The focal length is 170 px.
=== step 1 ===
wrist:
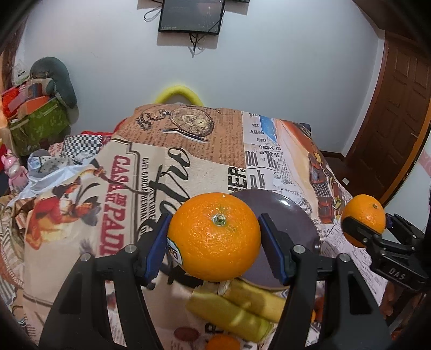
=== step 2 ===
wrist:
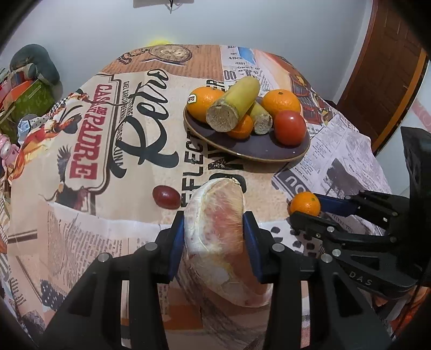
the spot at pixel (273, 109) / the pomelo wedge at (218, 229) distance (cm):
19.9
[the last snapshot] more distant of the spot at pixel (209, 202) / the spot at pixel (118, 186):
spot at pixel (118, 186)
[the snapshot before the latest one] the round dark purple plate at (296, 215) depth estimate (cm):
27.4
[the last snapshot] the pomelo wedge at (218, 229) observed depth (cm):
10.2
